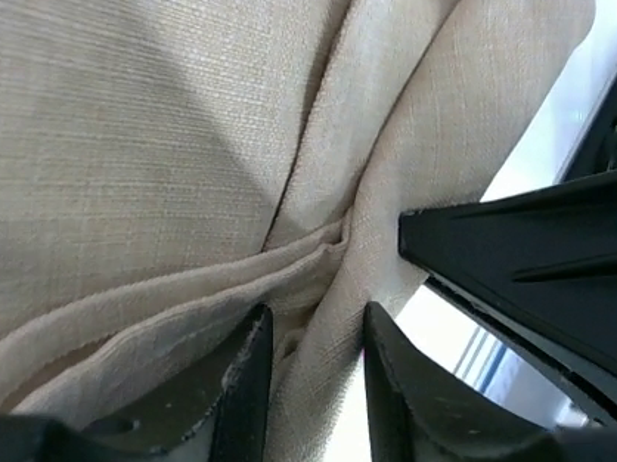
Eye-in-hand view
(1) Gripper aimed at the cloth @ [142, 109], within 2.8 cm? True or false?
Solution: false
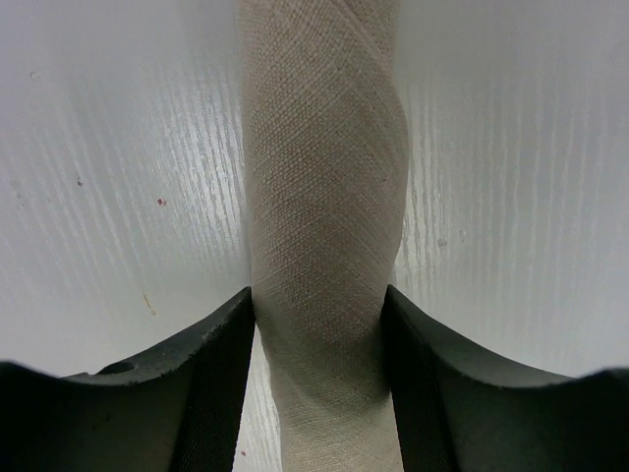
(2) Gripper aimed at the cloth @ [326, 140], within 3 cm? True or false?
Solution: false
